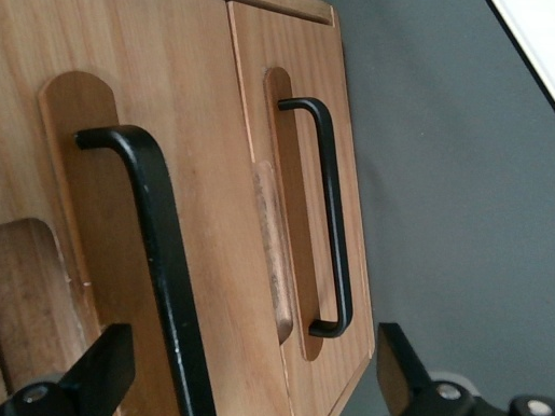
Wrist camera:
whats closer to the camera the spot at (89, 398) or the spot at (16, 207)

The spot at (89, 398).

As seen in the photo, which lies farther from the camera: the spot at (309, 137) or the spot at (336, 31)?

The spot at (336, 31).

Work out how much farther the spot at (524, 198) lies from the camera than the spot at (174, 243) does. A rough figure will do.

18 cm.

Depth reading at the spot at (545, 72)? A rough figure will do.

30 cm.

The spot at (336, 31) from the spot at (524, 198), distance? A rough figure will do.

21 cm.

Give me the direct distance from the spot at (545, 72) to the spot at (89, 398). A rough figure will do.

35 cm.

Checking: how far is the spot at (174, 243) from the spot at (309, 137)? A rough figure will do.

17 cm.

